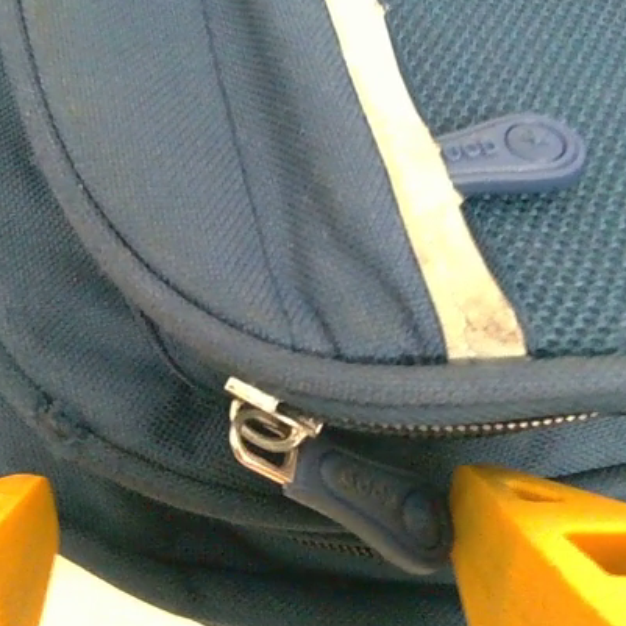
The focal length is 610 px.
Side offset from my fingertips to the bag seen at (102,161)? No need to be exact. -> left 0.02m
